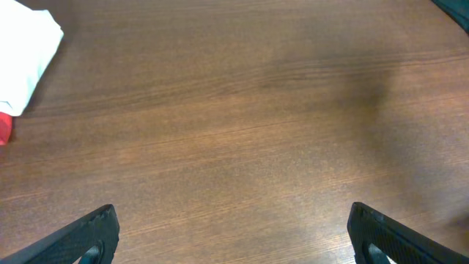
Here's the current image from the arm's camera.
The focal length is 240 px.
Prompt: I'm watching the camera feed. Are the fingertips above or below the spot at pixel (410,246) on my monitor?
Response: above

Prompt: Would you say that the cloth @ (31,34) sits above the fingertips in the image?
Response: yes

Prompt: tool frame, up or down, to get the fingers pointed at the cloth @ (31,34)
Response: up

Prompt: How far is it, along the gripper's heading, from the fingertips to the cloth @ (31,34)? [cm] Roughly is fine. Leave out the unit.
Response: 29

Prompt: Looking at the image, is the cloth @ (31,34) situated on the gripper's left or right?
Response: left

